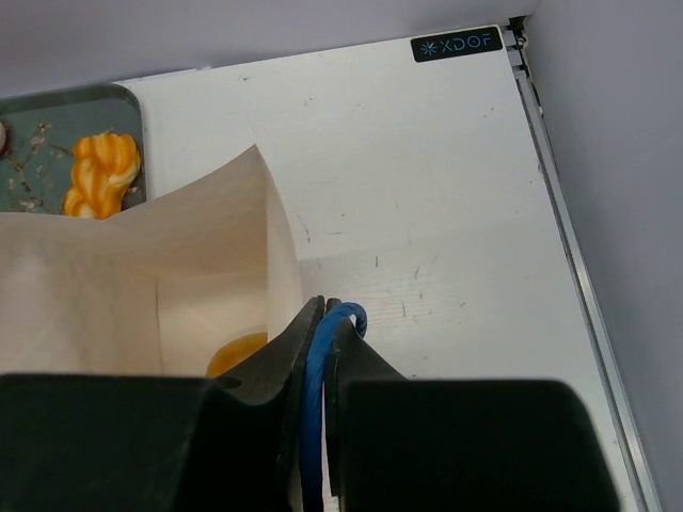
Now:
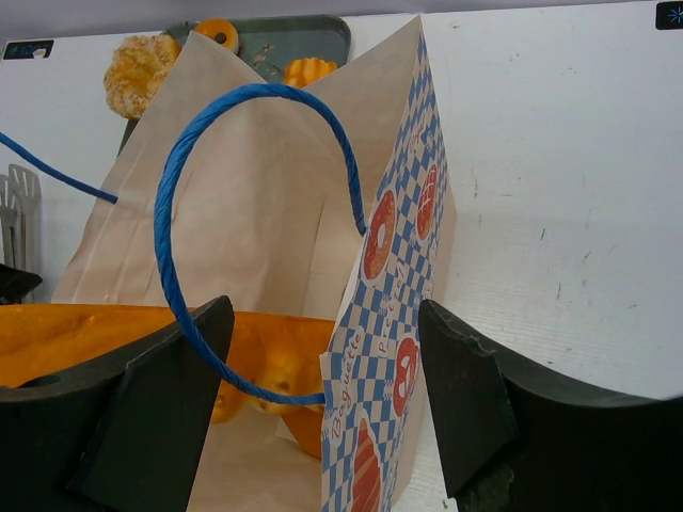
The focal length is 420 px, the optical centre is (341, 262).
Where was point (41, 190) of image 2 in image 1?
out of view
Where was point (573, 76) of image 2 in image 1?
[363, 111]
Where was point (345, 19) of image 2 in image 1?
[127, 85]
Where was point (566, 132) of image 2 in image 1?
[370, 164]
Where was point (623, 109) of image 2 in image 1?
[410, 135]
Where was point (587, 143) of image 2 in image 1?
[390, 170]
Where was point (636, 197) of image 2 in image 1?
[440, 210]
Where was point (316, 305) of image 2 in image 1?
hidden
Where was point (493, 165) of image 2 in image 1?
[317, 208]
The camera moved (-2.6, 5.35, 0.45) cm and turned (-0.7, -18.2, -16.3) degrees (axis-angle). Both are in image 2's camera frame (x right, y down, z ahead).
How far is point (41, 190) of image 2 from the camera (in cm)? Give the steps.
Match in image 1: out of view, so can't triangulate
Estimated depth ≈ 62.7 cm
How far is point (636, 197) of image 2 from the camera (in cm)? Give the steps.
Match in image 1: (440, 210)
Lens distortion: small
With the camera's turn undone = (440, 210) rotated by (0.7, 18.2, 16.3) degrees = (610, 252)
Disparity in y = 252 - 197 = 55 px
Pixels from centre = 252 - 262 = -10 px
Depth = (focal length · move down - pixels from centre · move ahead) / disparity = (420 · 5.35 - (-10) · 0.45) / 55 = (2247 - (-4.5)) / 55 = 2251.5 / 55 = 40.9 cm
